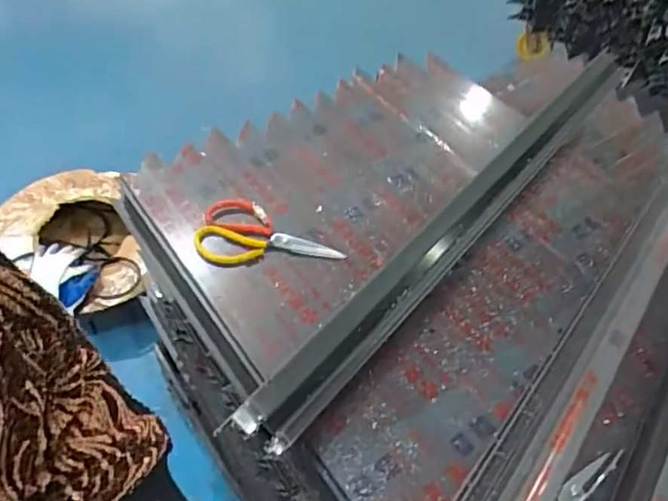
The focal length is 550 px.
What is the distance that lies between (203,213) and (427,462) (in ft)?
1.569

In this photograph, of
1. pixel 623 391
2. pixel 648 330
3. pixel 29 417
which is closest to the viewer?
pixel 29 417

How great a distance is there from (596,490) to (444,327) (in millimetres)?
251

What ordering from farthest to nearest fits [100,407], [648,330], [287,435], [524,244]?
[524,244] → [648,330] → [287,435] → [100,407]

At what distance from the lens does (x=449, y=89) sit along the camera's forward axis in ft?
3.475

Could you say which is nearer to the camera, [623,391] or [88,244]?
[623,391]

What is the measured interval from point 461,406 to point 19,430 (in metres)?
0.530

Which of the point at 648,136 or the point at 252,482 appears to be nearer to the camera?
the point at 252,482

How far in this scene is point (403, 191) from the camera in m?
0.905

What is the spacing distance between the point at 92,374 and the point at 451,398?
0.490 metres

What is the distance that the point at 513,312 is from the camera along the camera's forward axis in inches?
30.49

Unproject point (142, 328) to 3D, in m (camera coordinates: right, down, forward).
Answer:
(-0.428, 0.175, 1.242)

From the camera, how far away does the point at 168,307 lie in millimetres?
1021

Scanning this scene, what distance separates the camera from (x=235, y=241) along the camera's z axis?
80.1cm

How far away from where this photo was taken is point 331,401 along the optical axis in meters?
0.642

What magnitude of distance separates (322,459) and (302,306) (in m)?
0.200

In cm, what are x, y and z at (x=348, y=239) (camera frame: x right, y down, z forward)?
(2.2, -1.6, 83.0)

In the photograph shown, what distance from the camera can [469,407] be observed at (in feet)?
2.207

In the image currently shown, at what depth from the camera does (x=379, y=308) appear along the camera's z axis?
710 mm

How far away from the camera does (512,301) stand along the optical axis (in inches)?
30.91

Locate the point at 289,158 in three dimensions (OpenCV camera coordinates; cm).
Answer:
(-7.5, -15.5, 93.0)

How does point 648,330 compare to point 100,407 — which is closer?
point 100,407

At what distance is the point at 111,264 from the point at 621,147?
1.156m
